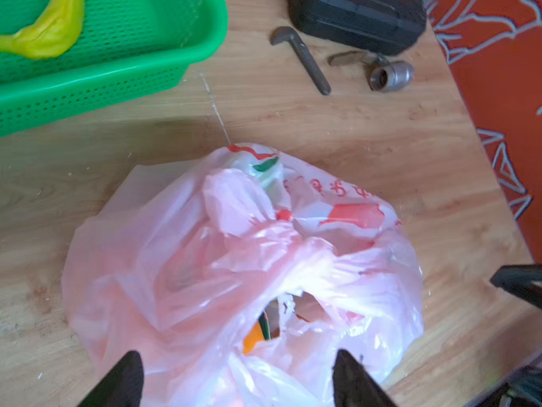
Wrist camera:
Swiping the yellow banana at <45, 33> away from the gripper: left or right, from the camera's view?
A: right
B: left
B
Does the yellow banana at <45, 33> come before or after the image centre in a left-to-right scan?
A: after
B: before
B
